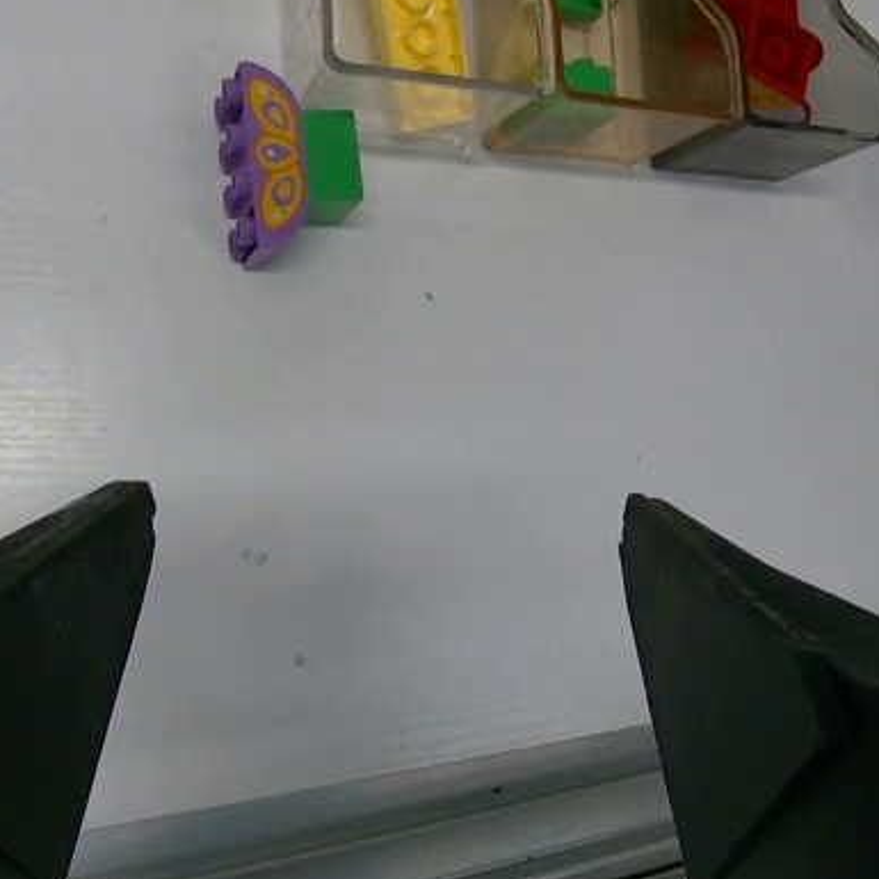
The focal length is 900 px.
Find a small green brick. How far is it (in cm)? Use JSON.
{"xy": [332, 165], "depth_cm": 30.1}
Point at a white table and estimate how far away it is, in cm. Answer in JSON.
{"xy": [601, 425], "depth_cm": 36.8}
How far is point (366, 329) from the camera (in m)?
0.334
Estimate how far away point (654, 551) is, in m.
0.128
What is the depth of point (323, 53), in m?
0.269
